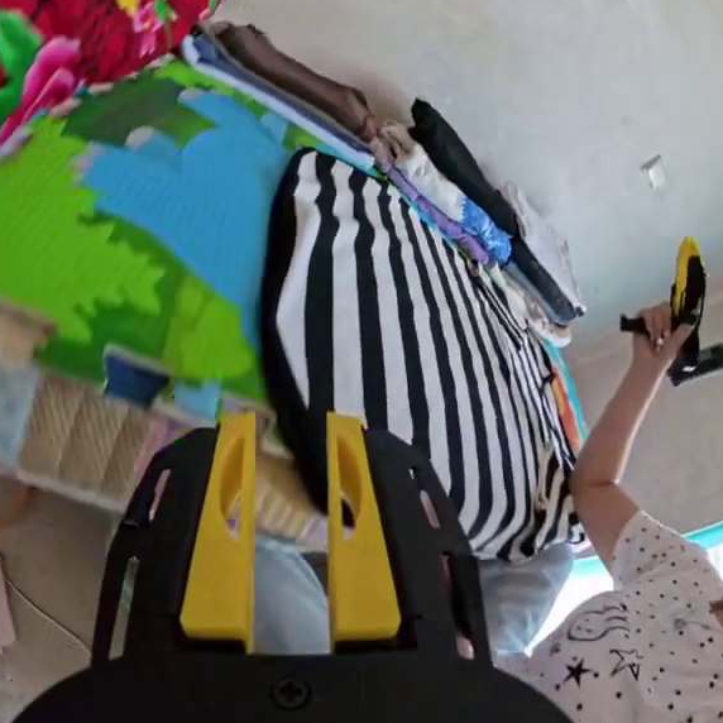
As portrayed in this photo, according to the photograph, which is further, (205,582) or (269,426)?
(269,426)

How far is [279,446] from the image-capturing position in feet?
0.988

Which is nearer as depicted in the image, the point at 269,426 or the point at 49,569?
the point at 269,426

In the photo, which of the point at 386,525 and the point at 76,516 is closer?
the point at 386,525

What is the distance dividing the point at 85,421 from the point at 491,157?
154.4 cm

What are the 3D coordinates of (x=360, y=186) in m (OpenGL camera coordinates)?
(0.009, 0.362, -0.699)

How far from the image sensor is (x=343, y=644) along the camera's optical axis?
0.178 feet

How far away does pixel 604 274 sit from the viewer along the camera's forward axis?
177.9 cm

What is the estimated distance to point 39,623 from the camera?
0.432 m

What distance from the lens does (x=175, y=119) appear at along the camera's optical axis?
39.2cm

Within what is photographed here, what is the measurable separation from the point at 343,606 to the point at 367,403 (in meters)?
0.342

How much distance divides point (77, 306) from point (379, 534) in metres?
0.264

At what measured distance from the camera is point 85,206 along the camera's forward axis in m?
0.237

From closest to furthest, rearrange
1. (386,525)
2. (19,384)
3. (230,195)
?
1. (386,525)
2. (19,384)
3. (230,195)

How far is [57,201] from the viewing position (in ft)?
0.712

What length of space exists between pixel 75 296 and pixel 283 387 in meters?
0.194

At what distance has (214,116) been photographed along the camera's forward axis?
473 millimetres

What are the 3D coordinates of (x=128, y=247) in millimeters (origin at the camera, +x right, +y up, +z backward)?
(-196, 106, -258)

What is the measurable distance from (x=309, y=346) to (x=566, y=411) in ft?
3.672

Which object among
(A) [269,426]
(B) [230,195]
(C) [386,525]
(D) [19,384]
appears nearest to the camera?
(C) [386,525]

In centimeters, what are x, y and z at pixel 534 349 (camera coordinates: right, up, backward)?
(57.9, 5.1, -113.9)

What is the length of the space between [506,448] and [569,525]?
1.185 ft

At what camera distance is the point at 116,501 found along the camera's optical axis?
0.232 m
